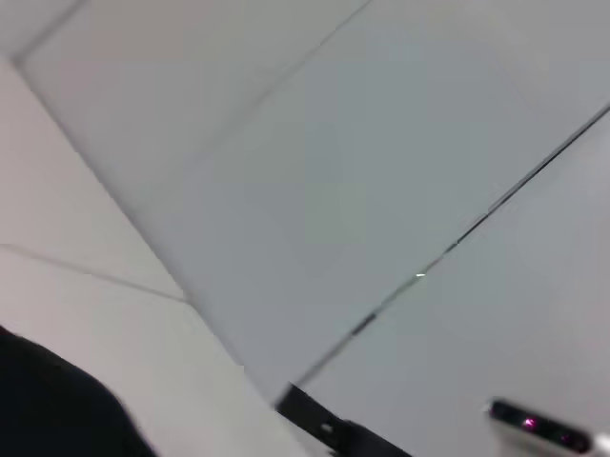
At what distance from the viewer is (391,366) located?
0.78m

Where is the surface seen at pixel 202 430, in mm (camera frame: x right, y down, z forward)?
(-91, 189, 555)

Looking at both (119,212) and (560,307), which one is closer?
(560,307)

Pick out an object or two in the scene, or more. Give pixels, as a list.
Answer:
- black shirt [48,409]

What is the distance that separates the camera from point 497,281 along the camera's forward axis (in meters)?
0.77

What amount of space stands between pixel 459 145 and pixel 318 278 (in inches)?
10.75

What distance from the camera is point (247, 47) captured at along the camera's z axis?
920 mm

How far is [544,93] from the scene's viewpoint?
80.5 centimetres

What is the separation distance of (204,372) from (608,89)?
2.116 ft

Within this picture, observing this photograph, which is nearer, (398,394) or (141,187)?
(398,394)

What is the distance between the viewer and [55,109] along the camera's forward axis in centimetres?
97.3

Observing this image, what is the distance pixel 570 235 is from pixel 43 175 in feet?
2.21

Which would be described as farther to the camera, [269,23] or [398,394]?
[269,23]

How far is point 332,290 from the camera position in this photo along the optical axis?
81.8 cm

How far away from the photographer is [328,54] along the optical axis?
88.9 cm

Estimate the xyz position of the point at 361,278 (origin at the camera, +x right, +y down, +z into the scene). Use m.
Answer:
(0.089, 0.065, 0.812)

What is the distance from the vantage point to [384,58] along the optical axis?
86.7 centimetres

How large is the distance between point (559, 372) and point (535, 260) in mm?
144
